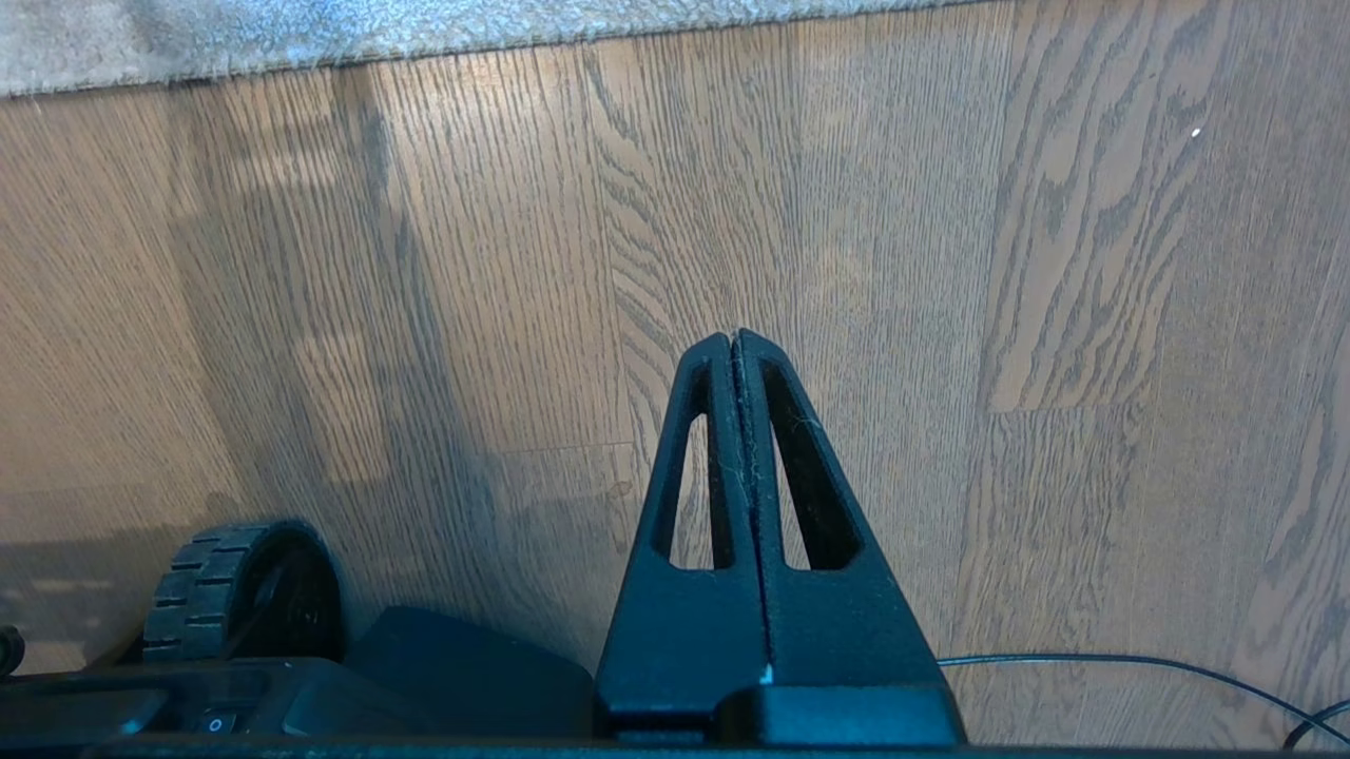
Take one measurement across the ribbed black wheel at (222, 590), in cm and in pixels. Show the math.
Actual span ≈ 12.4 cm
Opposite edges: (155, 592), (337, 589)
Span in pixels = √((337 − 155)² + (592 − 589)²) = 182 px
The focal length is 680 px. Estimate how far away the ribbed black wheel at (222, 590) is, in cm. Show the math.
Depth = focal length × actual span / span in pixels = 680 × 12.4 / 182 = 46.3 cm
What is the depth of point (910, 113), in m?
0.41
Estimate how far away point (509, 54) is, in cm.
39.7
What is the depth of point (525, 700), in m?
0.49
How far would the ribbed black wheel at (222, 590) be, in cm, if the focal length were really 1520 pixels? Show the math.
Depth = focal length × actual span / span in pixels = 1520 × 12.4 / 182 = 103.6 cm
